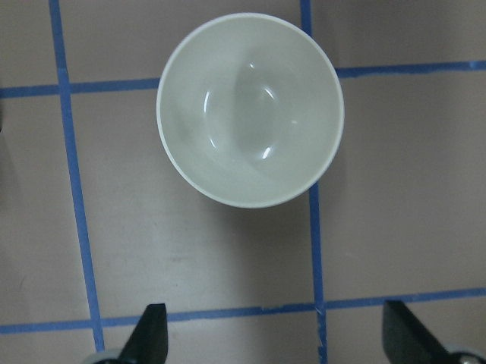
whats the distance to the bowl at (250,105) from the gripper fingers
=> Around 9.3 inches, I'd say.
